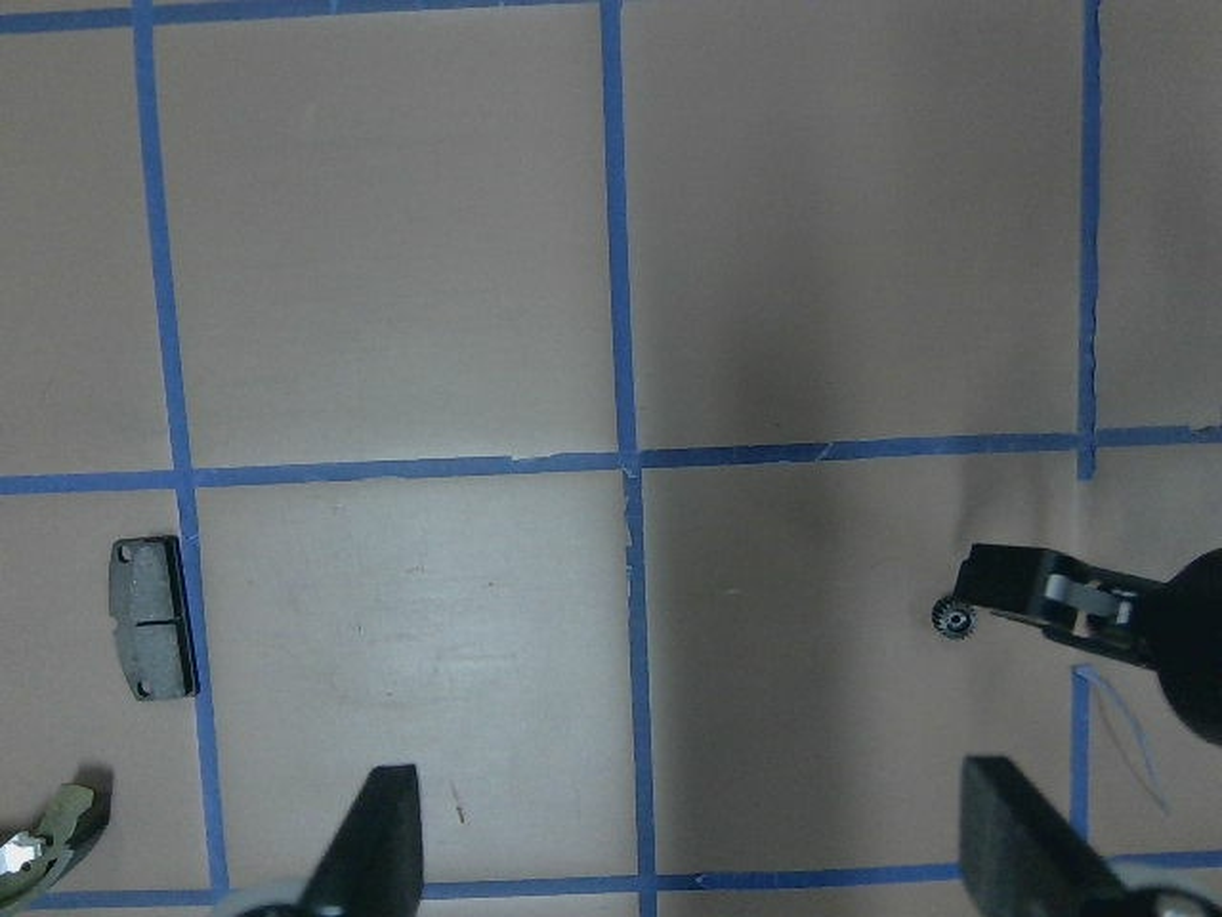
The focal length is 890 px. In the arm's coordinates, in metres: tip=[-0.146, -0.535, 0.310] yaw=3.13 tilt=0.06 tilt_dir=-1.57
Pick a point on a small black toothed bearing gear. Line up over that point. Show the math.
Small black toothed bearing gear: pixel (948, 625)
Going straight down, the gripper lands at: (644, 534)
Gap right in the picture: about 0.163 m
Gap up in the picture: about -0.052 m
Picture right, in the arm's axes = (cos(yaw), sin(yaw)) = (cos(3.13), sin(3.13)) = (-1.000, 0.012)
Picture up, in the arm's axes = (-sin(yaw), cos(yaw)) = (-0.012, -1.000)
Move = gap right * picture right + gap up * picture up = 0.163 * (-1.000, 0.012) + (-0.052) * (-0.012, -1.000) = (-0.162, 0.054) m
Target = tip + move = (-0.146, -0.535) + (-0.162, 0.054) = (-0.308, -0.481) m
Distance to move = sqrt((-0.162)^2 + 0.054^2) = 0.171 m
Lined up to begin with (within 0.02 m)? 0.171 >= 0.02, so no
